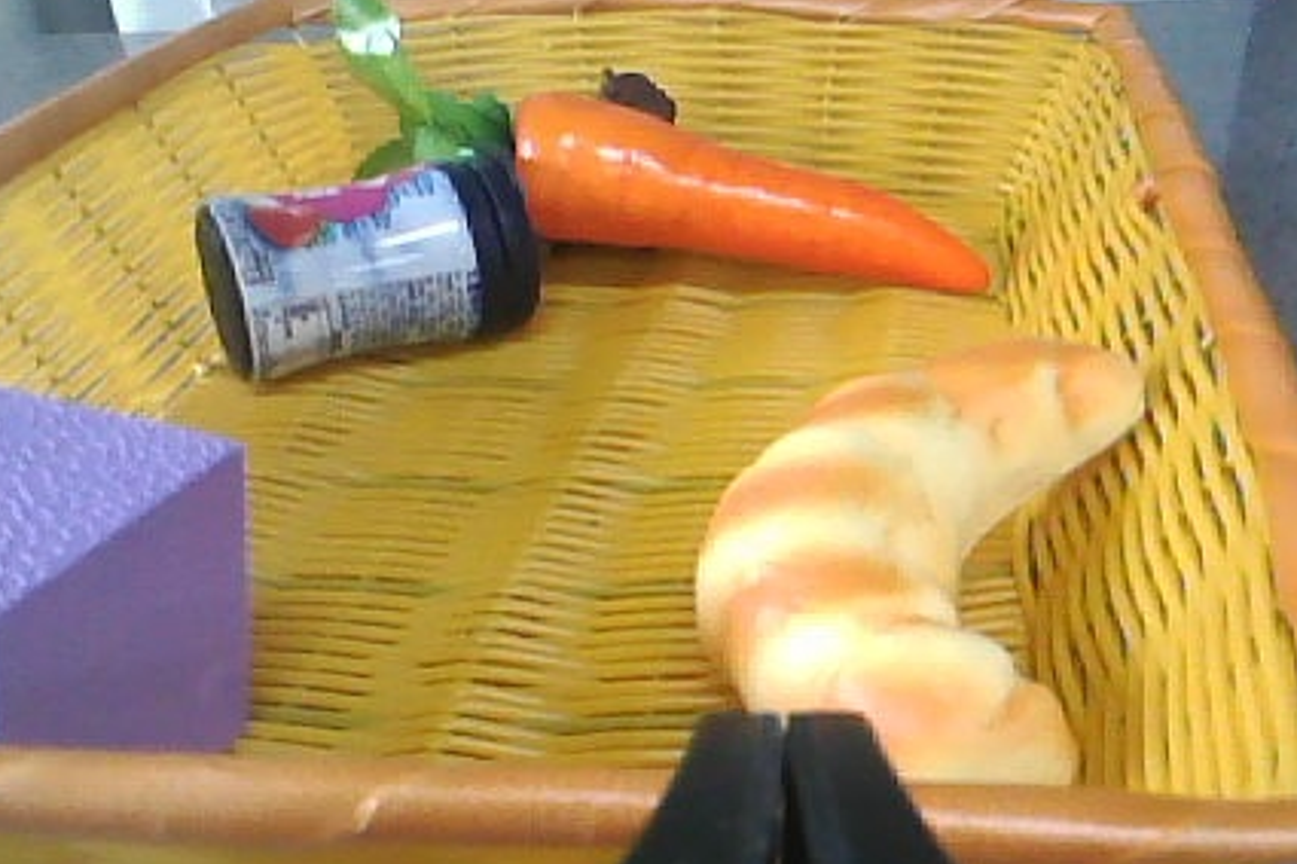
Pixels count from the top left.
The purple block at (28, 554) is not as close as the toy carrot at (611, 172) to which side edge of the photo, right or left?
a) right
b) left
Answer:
a) right
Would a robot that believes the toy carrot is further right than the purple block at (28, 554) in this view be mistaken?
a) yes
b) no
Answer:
b) no
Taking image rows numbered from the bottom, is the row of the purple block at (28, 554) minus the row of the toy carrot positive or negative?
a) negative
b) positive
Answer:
a) negative
